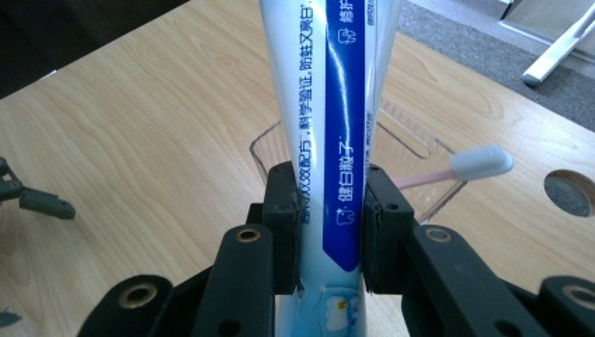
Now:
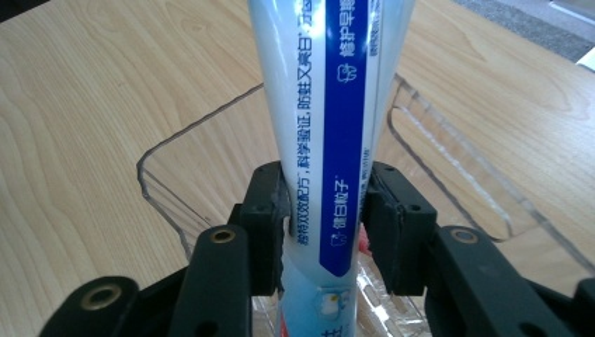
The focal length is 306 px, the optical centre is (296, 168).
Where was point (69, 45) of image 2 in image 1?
[130, 79]
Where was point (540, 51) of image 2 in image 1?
[473, 73]
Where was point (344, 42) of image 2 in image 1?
moved
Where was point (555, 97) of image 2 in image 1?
[482, 105]
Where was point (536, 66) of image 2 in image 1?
[471, 84]
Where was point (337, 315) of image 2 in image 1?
moved
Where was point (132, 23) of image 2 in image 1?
[177, 60]
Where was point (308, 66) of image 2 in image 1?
moved
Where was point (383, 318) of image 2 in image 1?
hidden
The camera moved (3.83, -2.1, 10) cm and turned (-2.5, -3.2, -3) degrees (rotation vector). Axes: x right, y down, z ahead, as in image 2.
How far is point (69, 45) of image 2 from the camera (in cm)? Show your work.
Match in image 1: (130, 79)
Lens distortion: small
Without the rotation = (130, 79) rotated by (2.5, 3.2, 3) degrees = (154, 59)
Parallax in x = 154 - 69 = 85 px
Pixels from centre = 154 - 296 = -142 px
Depth = (focal length × move right - pixels from centre × move ahead) / parallax = (306 × 3.83 - (-142) × 10) / 85 = (1171.98 - (-1420)) / 85 = 2591.98 / 85 = 30.5 cm
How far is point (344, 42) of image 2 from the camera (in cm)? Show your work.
Match in image 1: it moved, so can't triangulate
Depth ≈ 6.8 cm
